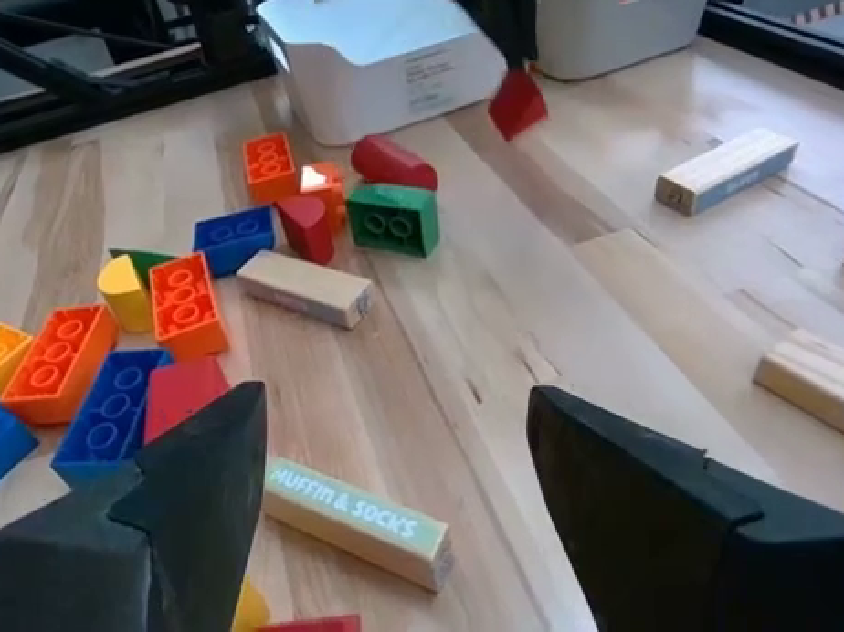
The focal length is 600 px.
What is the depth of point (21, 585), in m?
0.039
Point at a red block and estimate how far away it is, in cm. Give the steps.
Pixel: (185, 386)
Endpoints: (146, 409), (217, 365)
Span in the image = sqrt((217 - 146)**2 + (409 - 365)**2) = 84 px
Real span ~ 3.4 cm
Distance = focal length * real span / span in the image = 600 * 3.4 / 84 = 24.3 cm
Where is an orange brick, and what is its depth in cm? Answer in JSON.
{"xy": [52, 382], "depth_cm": 27.7}
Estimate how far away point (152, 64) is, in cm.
66.0
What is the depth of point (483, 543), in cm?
20.7
